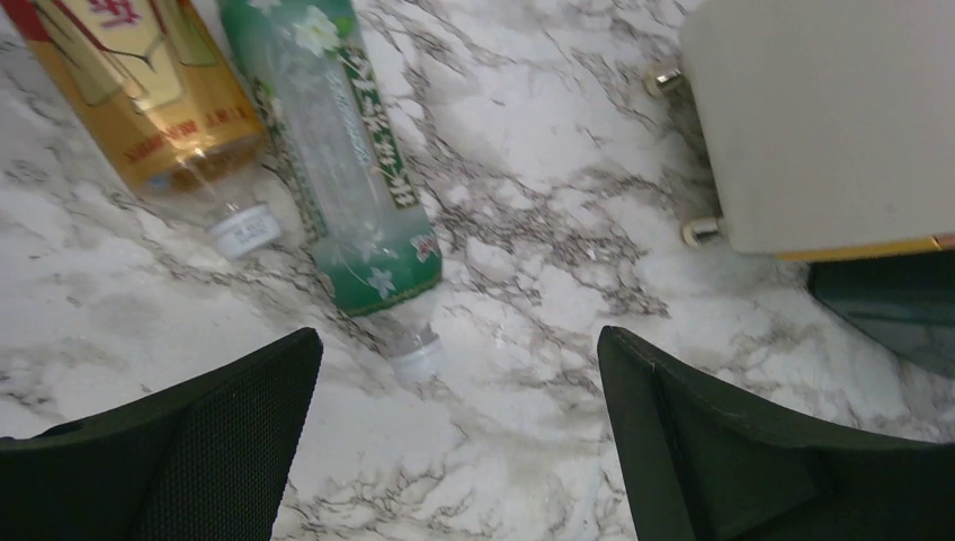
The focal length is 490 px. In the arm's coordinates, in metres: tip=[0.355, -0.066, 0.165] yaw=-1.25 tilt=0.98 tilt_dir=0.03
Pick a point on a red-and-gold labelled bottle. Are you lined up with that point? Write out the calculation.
Red-and-gold labelled bottle: pixel (127, 53)
Spot straight below the gripper: (362, 318)
Error right in the image ≈ -0.107 m
Error up in the image ≈ 0.110 m
Image right, in the arm's axes = (cos(yaw), sin(yaw)) = (cos(-1.25), sin(-1.25)) = (0.315, -0.949)
Image up, in the arm's axes = (-sin(yaw), cos(yaw)) = (0.949, 0.315)
Move = error right · image right + error up · image up = -0.107 · (0.315, -0.949) + 0.110 · (0.949, 0.315) = (0.071, 0.136) m
Target = tip + move = (0.355, -0.066) + (0.071, 0.136) = (0.426, 0.070) m
Distance to move = √(0.071² + 0.136²) = 0.153 m
Lined up (within 0.02 m)? 0.153 ≥ 0.02, so no
